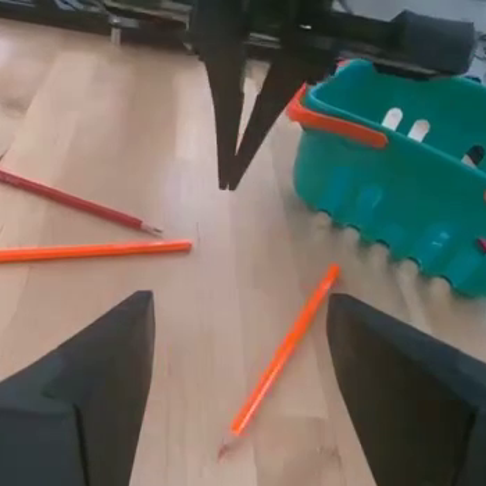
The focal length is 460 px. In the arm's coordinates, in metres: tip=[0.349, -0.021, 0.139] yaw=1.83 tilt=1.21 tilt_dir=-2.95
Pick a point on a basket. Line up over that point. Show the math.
Basket: pixel (451, 177)
Going straight down, the gripper lands: below the image
Gap right in the image ≈ 0.160 m
Gap up in the image ≈ 0.172 m
Image right, in the arm's axes = (cos(yaw), sin(yaw)) = (cos(1.83), sin(1.83)) = (-0.256, 0.967)
Image up, in the arm's axes = (-sin(yaw), cos(yaw)) = (-0.967, -0.256)
Move = gap right * image right + gap up * image up = 0.160 * (-0.256, 0.967) + 0.172 * (-0.967, -0.256) = (-0.207, 0.111) m
New position = tip + move = (0.349, -0.021) + (-0.207, 0.111) = (0.142, 0.090) m
Length of the move = sqrt((-0.207)^2 + 0.111^2) = 0.235 m
Lined up already (within 0.02 m)? 0.235 >= 0.02, so no
